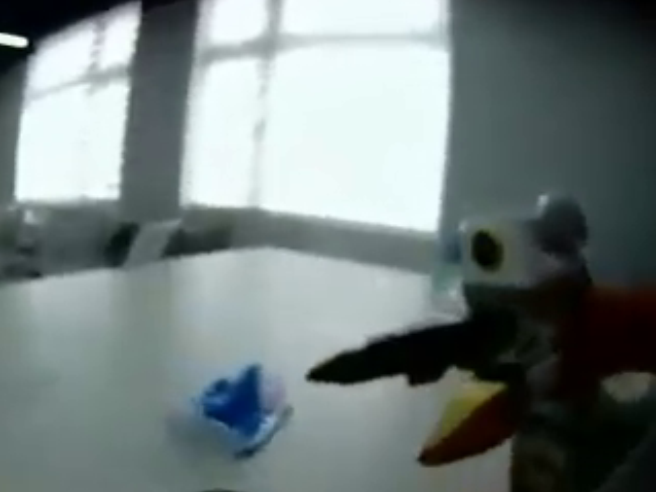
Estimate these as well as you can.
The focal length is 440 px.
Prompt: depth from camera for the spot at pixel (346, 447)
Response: 1.4 ft

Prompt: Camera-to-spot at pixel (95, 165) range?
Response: 10.8 ft

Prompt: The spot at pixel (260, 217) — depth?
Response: 9.1 ft

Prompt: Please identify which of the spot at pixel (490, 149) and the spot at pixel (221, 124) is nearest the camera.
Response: the spot at pixel (490, 149)

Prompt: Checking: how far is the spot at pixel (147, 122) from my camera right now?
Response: 10.0 ft

